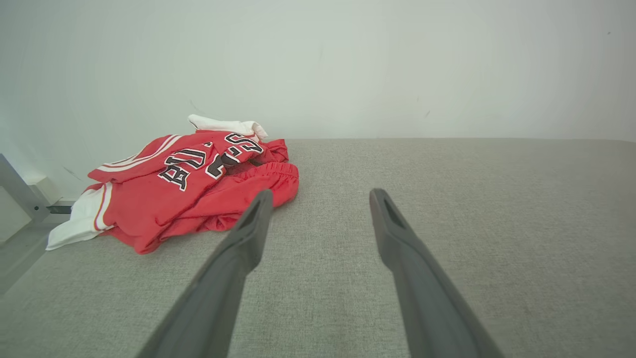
[request] Depth reading at pixel (x=74, y=340)? (Unit: millimetres) No need to be exact.
[reply] 185 mm.
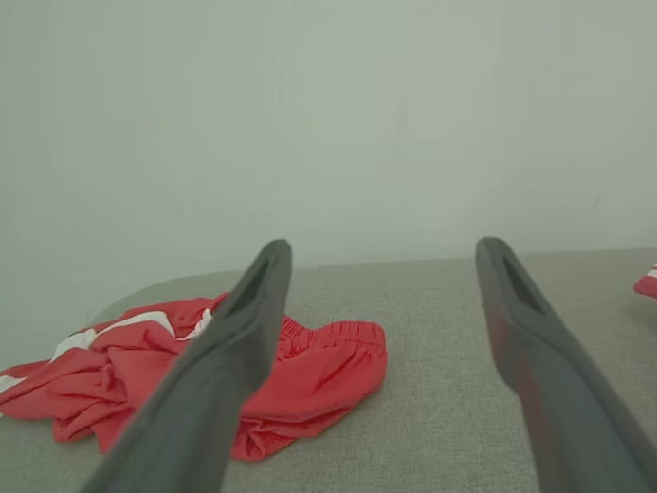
[request] Depth reading at pixel (x=392, y=47)? (Unit: millimetres) No need to be exact.
[reply] 575 mm.
